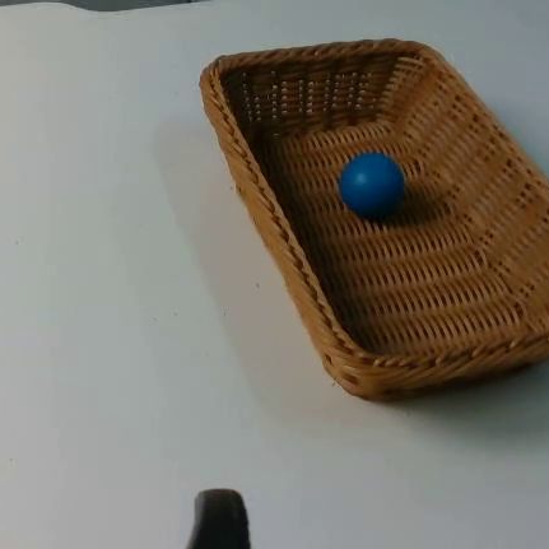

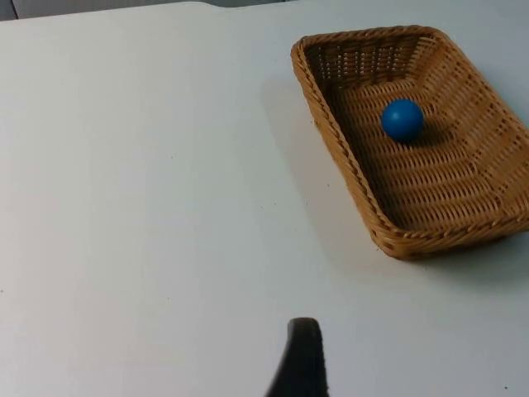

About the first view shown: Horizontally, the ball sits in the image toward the right.
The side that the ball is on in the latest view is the right.
